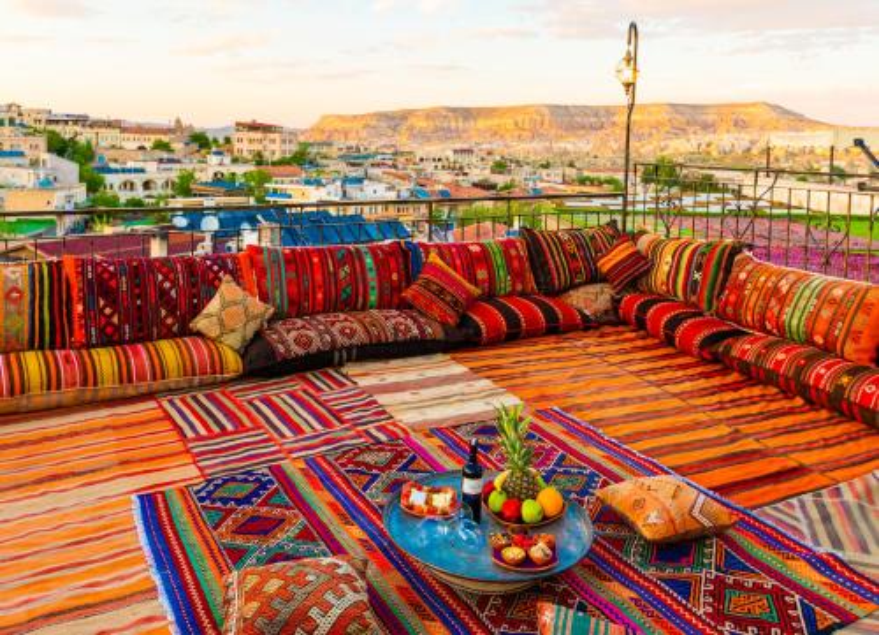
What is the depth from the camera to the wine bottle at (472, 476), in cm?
230.1
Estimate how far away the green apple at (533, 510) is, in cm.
224.4
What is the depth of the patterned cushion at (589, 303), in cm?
530.5
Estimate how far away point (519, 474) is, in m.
2.285
